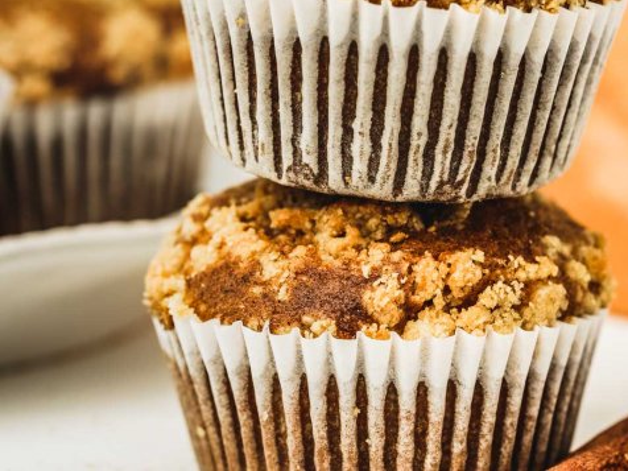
1. Give the depth of the muffin near <397, 1> relative to the camera. Measure in millimeters. Digits only.
242
2. What's the camera depth reading for the white paper liner near <389, 89> (millimeters)? Digits only.
249
3. Checking: how far is point <392, 180> from my camera right now (millimeters)? Digits only.
256
